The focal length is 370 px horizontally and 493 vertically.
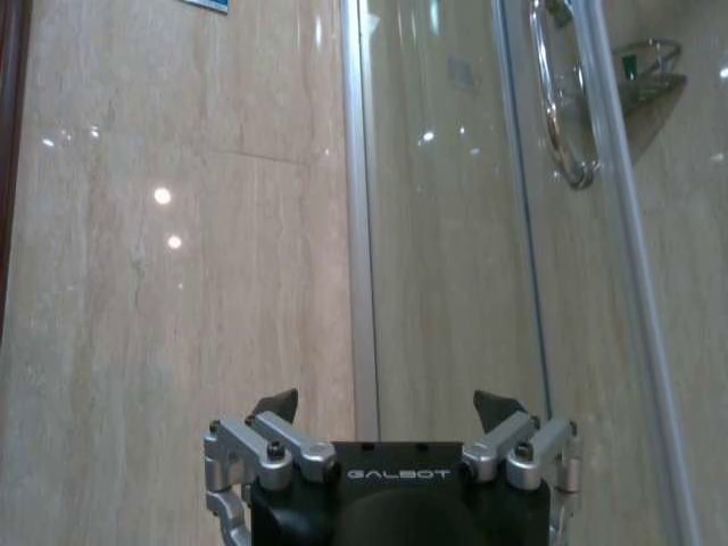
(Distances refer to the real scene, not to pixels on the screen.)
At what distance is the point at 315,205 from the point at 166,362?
31.9 centimetres

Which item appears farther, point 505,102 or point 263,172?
point 263,172

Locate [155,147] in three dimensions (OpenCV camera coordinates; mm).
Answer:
(-350, -161, 596)

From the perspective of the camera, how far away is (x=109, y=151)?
566 millimetres

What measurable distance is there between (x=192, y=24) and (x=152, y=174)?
225mm

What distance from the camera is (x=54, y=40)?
0.56 metres

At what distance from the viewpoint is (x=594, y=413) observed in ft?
1.07

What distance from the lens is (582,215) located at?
1.134 feet

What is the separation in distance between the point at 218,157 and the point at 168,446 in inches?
14.02

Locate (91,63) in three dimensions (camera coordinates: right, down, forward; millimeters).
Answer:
(-438, -254, 575)

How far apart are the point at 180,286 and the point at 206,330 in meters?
0.07

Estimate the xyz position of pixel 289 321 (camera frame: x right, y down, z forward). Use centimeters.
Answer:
(-14.4, 5.3, 65.0)

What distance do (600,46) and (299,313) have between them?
0.51 m

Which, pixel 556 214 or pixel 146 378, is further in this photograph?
pixel 146 378

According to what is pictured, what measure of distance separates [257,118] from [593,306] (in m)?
0.58

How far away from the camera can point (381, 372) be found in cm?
66.3

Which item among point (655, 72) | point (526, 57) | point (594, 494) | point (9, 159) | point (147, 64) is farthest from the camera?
point (655, 72)

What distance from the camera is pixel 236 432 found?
0.480 ft

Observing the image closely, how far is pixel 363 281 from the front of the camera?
693mm

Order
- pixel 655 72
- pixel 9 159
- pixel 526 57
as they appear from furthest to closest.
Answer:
pixel 655 72 → pixel 9 159 → pixel 526 57

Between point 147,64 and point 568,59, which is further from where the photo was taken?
point 147,64

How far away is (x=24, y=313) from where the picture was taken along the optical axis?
494mm

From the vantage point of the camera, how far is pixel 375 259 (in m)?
0.70
